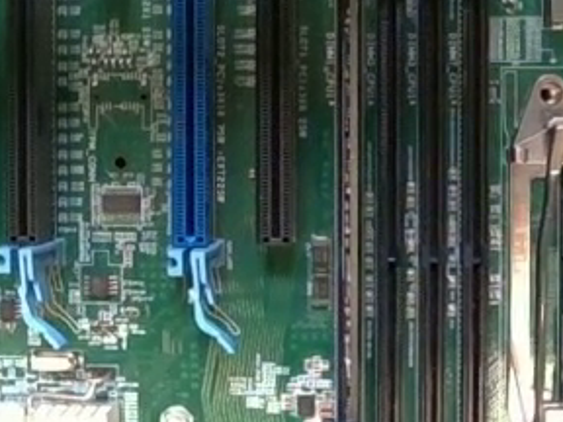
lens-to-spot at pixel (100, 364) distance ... 0.201 m
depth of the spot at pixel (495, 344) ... 0.193 m
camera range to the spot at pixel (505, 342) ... 0.192 m
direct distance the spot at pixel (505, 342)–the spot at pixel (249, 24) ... 0.102 m
